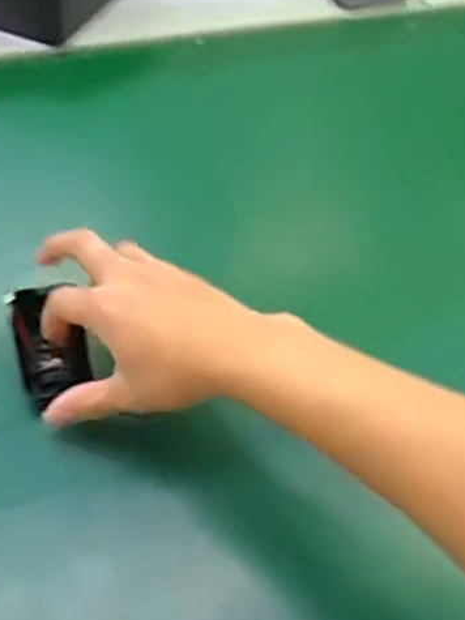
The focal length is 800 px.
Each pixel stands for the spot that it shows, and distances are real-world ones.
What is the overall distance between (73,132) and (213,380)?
0.53 metres

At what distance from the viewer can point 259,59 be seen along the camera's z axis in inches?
32.76

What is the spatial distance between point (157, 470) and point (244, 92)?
49.2 cm

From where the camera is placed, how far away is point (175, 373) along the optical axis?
0.40 meters

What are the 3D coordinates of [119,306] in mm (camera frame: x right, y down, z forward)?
(-59, -2, 418)

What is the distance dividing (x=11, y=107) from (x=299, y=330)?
0.55 m

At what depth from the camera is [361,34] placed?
843mm

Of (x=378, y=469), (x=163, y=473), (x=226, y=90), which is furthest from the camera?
(x=226, y=90)

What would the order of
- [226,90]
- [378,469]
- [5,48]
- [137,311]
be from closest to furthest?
[378,469], [137,311], [5,48], [226,90]

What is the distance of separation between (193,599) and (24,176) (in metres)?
0.57

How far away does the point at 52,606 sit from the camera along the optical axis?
0.41 meters

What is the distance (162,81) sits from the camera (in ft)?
2.72

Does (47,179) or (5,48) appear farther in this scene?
(47,179)

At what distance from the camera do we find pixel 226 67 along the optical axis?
829 mm

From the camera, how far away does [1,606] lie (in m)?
0.40

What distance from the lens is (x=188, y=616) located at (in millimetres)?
425

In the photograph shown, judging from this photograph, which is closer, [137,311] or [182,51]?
[137,311]

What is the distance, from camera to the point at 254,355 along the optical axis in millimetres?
396

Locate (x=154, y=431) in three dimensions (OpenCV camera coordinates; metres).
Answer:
(-0.048, 0.075, 0.486)

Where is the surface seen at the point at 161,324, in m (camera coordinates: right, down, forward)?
(-0.037, 0.008, 0.408)

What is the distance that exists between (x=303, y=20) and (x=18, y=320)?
48.8cm

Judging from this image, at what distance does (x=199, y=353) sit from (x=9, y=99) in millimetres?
538

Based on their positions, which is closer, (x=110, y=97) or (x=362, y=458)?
(x=362, y=458)
